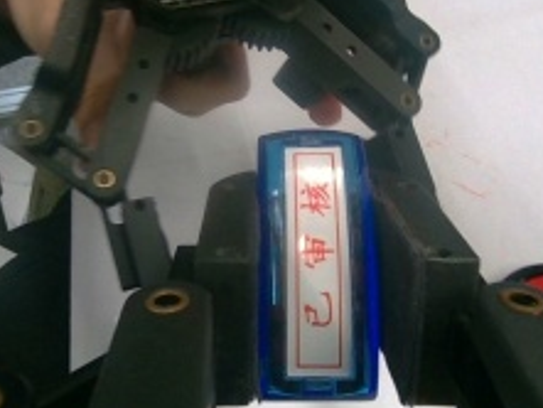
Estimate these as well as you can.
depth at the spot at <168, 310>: 69mm
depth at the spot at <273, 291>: 85mm
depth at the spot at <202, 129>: 329mm
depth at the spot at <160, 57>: 148mm
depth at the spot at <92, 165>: 142mm
